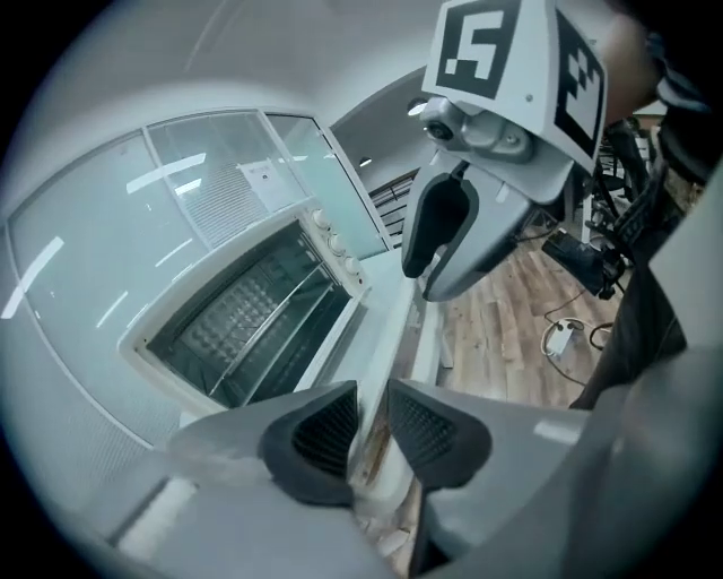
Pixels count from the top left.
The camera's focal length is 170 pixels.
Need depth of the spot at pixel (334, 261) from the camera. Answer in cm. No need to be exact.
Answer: About 36 cm
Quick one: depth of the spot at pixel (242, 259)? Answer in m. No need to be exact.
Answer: About 0.23 m
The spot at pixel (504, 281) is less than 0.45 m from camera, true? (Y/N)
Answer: N
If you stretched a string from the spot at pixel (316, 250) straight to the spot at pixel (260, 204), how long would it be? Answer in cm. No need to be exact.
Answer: About 116 cm
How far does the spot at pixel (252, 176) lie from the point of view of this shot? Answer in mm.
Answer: About 1028 mm
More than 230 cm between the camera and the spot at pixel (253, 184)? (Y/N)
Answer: N
